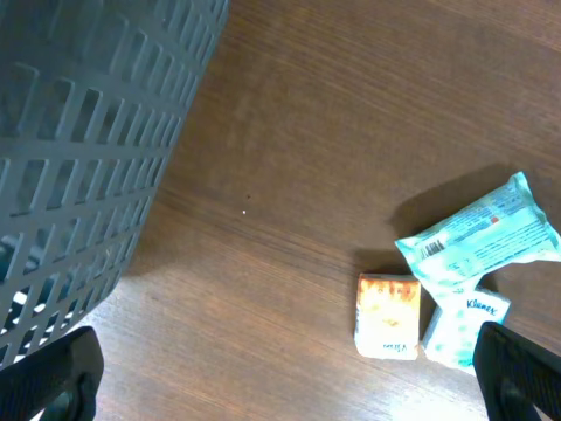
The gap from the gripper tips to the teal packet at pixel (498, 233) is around 0.286 metres.
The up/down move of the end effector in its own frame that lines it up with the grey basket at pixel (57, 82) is 0.051 metres up.
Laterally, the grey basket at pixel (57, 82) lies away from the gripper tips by 0.101 metres to the left.
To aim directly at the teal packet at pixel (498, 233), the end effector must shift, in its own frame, down.
